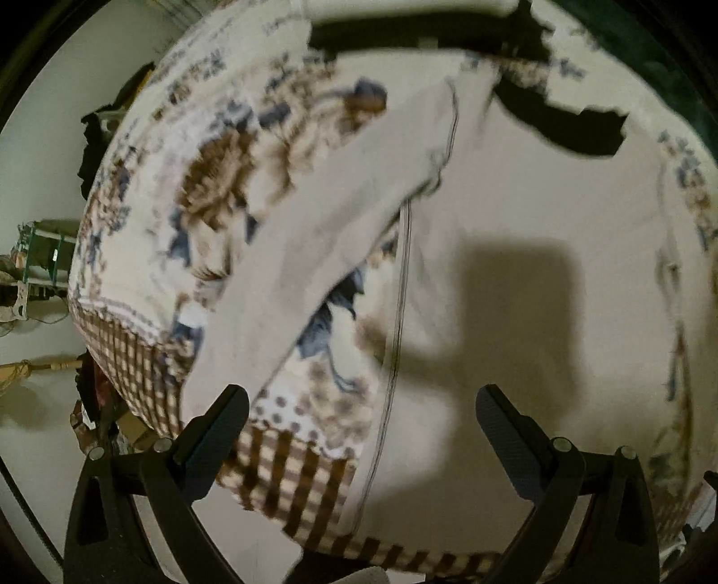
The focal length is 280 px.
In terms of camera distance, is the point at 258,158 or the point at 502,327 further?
the point at 258,158

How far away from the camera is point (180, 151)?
1.126 ft

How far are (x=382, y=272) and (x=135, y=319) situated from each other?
40.0cm

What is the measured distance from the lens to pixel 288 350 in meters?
0.264

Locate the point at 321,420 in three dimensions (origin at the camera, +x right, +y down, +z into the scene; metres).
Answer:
(-0.038, 0.116, 0.251)

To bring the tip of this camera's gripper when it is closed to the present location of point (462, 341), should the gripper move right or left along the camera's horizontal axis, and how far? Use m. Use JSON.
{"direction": "right", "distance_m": 0.086}

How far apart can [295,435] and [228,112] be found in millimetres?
461

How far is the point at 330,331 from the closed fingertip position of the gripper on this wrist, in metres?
0.129

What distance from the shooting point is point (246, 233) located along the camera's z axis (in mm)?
287

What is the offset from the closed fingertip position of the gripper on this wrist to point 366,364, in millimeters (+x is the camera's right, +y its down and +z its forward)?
(6, 22, 114)

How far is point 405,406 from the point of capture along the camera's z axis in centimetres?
22.6

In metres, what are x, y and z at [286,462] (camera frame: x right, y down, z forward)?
(-0.080, 0.173, 0.255)

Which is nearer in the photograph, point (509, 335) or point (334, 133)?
point (509, 335)

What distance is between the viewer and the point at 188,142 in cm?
34.0

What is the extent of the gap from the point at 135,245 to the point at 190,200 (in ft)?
0.523

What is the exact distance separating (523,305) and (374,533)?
276 millimetres

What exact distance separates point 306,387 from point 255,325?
0.277ft

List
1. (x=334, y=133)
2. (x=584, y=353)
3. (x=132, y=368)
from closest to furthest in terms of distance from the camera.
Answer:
1. (x=584, y=353)
2. (x=334, y=133)
3. (x=132, y=368)

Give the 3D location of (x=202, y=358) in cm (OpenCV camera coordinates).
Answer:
(-19.0, 6.8, 28.9)

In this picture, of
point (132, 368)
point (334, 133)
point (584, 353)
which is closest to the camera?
point (584, 353)

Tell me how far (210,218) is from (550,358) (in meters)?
0.406

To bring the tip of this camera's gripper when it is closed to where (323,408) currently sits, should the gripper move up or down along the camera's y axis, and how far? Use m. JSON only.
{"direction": "down", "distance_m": 0.068}

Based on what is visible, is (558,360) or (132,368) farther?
(132,368)

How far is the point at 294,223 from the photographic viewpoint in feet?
0.875

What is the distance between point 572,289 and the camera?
19.6 cm

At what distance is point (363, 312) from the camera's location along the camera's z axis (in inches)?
9.76

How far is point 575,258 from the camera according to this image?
0.645 feet
